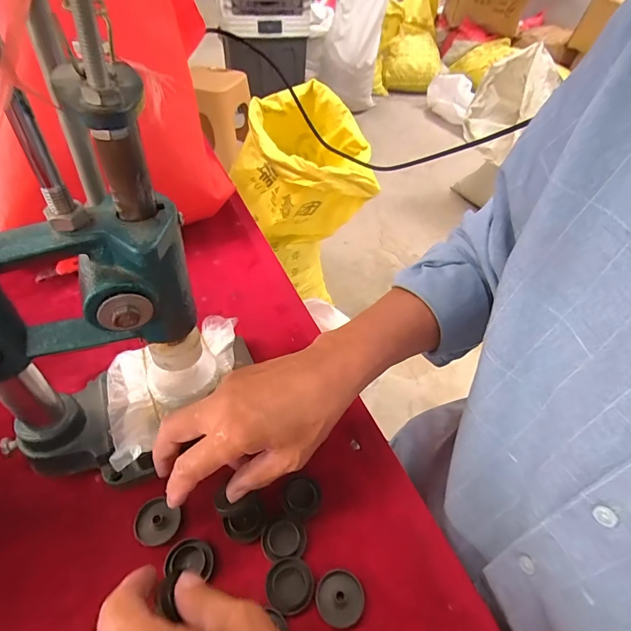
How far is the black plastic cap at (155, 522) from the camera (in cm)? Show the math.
Endpoints: (156, 498), (156, 547)
Physical size ≈ 3.7 cm
Size in pixels = 547 - 498 = 49 px
Focal length ≈ 400 px
Distance = focal length * physical size / size in pixels = 400 * 3.7 / 49 = 30.2 cm
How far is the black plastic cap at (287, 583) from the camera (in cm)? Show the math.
Endpoints: (290, 557), (290, 617)
Physical size ≈ 4.1 cm
Size in pixels = 617 - 557 = 60 px
Distance = focal length * physical size / size in pixels = 400 * 4.1 / 60 = 27.3 cm
